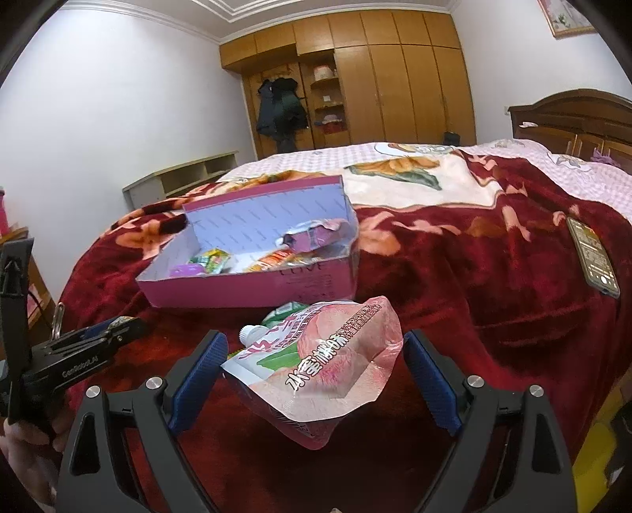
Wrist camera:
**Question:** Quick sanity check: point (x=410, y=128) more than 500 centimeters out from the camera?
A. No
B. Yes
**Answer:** A

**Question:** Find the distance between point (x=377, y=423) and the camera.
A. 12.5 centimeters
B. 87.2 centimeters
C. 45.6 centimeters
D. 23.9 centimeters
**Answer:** A

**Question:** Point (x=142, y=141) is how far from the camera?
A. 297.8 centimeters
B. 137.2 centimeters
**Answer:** B

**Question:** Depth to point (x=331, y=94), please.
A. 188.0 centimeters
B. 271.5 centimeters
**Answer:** B

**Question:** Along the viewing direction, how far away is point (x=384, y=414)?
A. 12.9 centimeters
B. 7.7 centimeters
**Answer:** A

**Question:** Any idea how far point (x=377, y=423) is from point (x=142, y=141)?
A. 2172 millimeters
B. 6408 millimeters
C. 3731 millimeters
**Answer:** A

